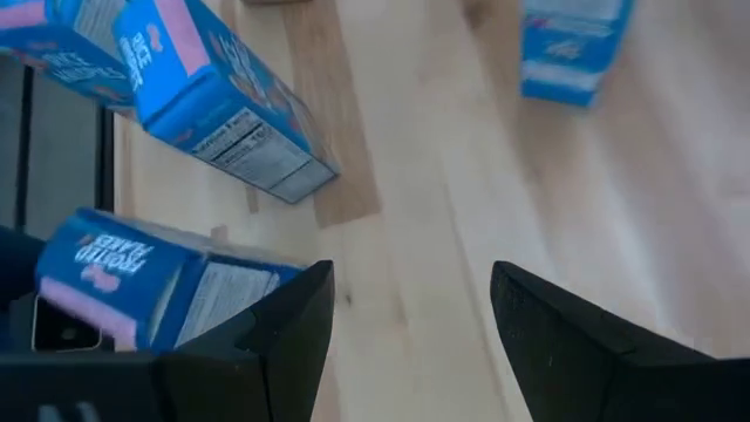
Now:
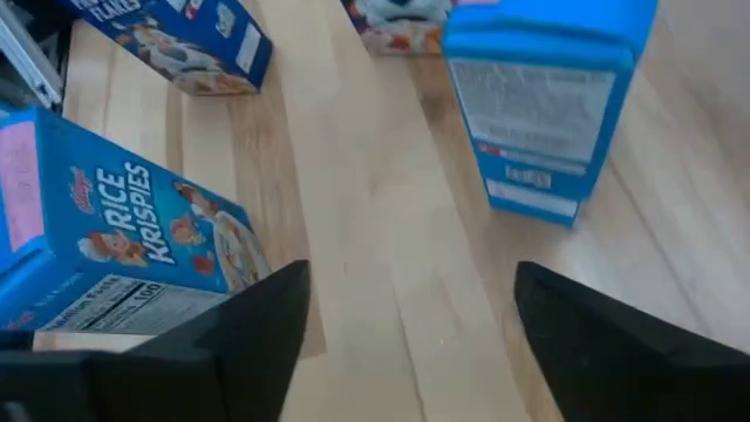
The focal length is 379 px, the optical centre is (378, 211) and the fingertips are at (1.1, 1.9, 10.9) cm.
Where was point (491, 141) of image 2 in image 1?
[542, 10]
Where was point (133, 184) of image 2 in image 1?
[239, 52]
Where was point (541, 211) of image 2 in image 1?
[565, 90]
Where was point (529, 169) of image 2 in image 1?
[565, 39]
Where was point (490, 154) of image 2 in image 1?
[537, 26]
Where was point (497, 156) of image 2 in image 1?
[542, 28]
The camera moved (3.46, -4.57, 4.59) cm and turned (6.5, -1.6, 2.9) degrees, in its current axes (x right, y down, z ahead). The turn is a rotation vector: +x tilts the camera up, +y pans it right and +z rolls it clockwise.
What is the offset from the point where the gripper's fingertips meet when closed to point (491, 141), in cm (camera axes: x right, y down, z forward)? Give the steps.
In image 1: (542, 10)
Lens distortion: small
With the camera's turn undone = (542, 10) rotated by (-6.5, 1.6, -2.9) degrees = (537, 52)
Disparity in y = 52 - 141 = -89 px
Pixels from centre = 52 - 211 = -159 px
Depth = (focal length * move down - pixels from centre * move ahead) / disparity = (379 * (-4.57) - (-159) * 4.59) / (-89) = (-1732.03 - (-729.81)) / (-89) = -1002.22 / (-89) = 11.3 cm
Right of the camera = (x - centre x) * depth / focal length = (491 - 378) * 11.3 / 379 = 3.4 cm
Down from the camera = (y - centre y) * depth / focal length = (141 - 211) * 11.3 / 379 = -2.1 cm
Offset = (right, down, depth) - fingertips = (3.4, -2.1, 11.3) - (1.1, 1.9, 10.9) = (2.3, -4.0, 0.4) cm
Between the fingers? no
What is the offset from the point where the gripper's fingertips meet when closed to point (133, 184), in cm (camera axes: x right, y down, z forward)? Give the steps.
In image 1: (239, 52)
Lens distortion: small
With the camera's turn undone = (239, 52) rotated by (-6.5, 1.6, -2.9) degrees = (250, 108)
Disparity in x = 250 - 133 = 117 px
Pixels from centre = 250 - 378 = -128 px
Depth = (focal length * move right - pixels from centre * move ahead) / disparity = (379 * 3.46 - (-128) * 4.59) / 117 = (1311.34 - (-587.52)) / 117 = 1898.86 / 117 = 16.2 cm
Right of the camera = (x - centre x) * depth / focal length = (133 - 378) * 16.2 / 379 = -10.5 cm
Down from the camera = (y - centre y) * depth / focal length = (184 - 211) * 16.2 / 379 = -1.2 cm
Offset = (right, down, depth) - fingertips = (-10.5, -1.2, 16.2) - (1.1, 1.9, 10.9) = (-11.6, -3.1, 5.3) cm
Between the fingers? no
